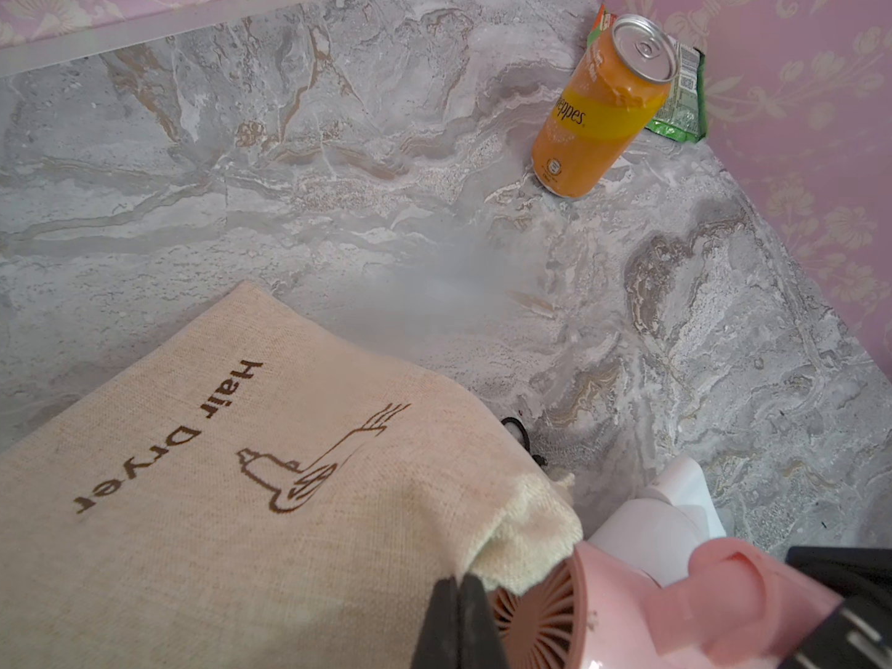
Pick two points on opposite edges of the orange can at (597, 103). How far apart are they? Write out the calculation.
True size ≈ 6.1 cm
Endpoints: (569, 80), (636, 135)
Apparent size = sqrt((636 - 569)^2 + (135 - 80)^2) = 87 px
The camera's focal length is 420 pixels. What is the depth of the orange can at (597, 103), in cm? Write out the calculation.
Distance from the camera = focal length * true size / apparent size = 420 * 6.1 / 87 = 29.4 cm
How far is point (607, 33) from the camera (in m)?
0.278
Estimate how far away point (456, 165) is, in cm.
35.1
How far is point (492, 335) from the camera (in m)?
0.318
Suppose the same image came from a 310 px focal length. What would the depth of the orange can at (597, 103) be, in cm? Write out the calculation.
Distance from the camera = focal length * true size / apparent size = 310 * 6.1 / 87 = 21.7 cm
